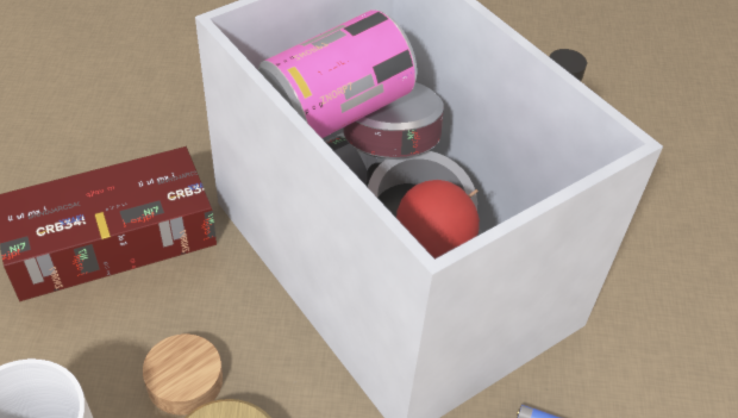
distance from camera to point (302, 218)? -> About 66.3 cm.
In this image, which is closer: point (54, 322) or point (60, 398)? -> Point (60, 398).
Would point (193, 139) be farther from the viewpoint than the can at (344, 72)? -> Yes.
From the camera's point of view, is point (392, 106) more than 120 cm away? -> No.
